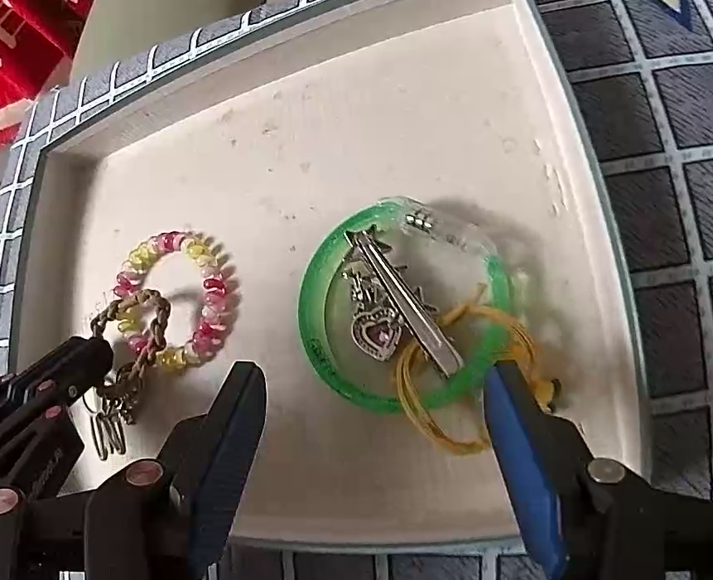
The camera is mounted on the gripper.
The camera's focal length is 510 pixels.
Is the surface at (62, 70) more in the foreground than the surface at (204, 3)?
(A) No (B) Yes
(A)

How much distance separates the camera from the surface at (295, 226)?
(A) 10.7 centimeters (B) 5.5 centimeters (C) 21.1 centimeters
(C)

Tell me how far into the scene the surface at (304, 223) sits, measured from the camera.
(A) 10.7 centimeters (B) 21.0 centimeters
(B)

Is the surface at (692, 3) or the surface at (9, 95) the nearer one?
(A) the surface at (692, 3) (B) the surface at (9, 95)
(A)

